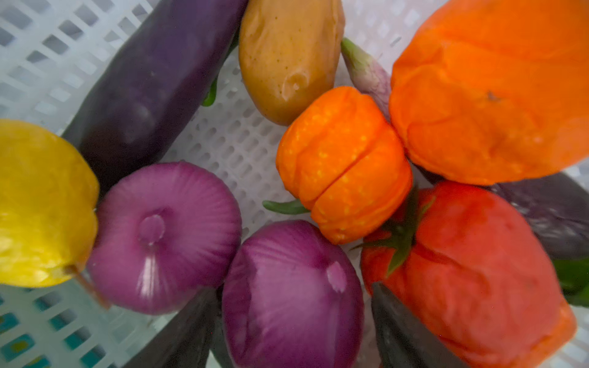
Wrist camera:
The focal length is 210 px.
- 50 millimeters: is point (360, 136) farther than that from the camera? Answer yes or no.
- Yes
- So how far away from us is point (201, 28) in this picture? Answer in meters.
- Approx. 0.108 meters
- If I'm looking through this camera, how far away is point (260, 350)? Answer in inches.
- Approx. 3.1 inches
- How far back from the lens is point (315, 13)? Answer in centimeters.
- Approx. 10.5 centimeters
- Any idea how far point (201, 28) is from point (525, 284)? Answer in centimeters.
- Approx. 17.6 centimeters
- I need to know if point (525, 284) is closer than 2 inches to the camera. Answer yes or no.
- No
